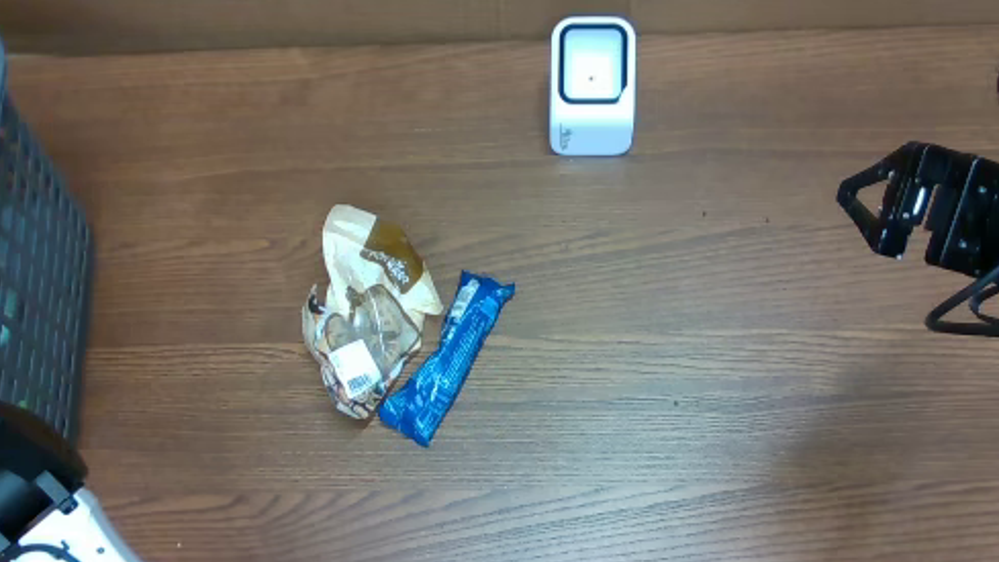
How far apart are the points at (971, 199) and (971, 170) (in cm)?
1.7
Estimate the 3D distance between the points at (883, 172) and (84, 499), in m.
0.583
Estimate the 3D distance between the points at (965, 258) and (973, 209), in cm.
2.9
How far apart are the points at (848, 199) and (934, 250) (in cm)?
8.2
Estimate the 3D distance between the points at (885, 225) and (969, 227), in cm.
4.6
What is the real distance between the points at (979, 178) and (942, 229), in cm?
3.5
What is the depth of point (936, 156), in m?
0.544
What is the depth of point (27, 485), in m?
0.644
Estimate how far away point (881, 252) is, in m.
0.557
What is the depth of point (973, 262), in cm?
55.1
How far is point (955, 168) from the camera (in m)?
0.536
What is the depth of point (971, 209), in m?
0.538
